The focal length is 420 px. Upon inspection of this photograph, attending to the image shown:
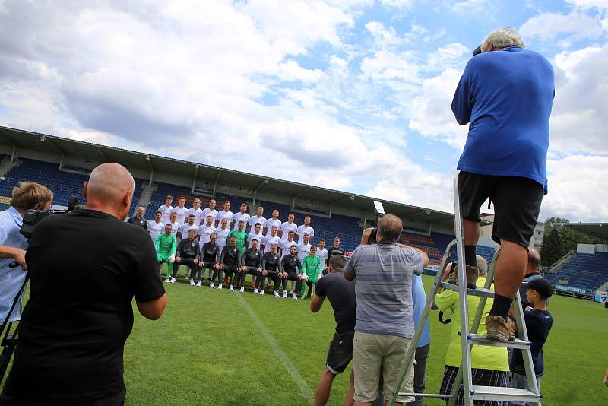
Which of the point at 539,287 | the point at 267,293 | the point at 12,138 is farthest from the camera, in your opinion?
the point at 12,138

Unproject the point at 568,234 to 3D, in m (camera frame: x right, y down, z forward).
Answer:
(44.34, 5.30, 70.31)

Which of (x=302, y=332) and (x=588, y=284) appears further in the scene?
(x=588, y=284)

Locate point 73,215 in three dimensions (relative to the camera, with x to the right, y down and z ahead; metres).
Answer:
(-1.05, 0.06, 1.90)

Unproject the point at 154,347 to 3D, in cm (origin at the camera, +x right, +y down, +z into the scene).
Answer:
(-190, 184, 533)

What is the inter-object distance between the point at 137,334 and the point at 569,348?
9.73 m

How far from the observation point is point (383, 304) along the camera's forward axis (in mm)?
3174

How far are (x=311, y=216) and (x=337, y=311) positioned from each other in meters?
30.6

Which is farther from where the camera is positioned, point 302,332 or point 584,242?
point 584,242

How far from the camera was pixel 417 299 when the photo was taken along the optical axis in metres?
3.86

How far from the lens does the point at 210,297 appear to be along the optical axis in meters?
9.86

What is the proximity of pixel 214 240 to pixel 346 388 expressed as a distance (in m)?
8.14

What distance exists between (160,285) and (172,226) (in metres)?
10.6

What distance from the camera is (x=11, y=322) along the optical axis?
3.41 meters

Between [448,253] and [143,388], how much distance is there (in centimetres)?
314

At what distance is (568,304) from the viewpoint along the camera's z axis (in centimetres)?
2514

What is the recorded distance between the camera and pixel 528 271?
13.1ft

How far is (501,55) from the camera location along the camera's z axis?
2295 millimetres

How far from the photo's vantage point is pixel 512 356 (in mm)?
3922

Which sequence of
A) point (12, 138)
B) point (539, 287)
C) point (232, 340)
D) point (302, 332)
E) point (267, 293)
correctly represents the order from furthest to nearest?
point (12, 138)
point (267, 293)
point (302, 332)
point (232, 340)
point (539, 287)

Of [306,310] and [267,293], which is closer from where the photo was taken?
[306,310]

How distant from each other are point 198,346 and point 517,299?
14.7ft

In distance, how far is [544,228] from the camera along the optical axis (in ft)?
260
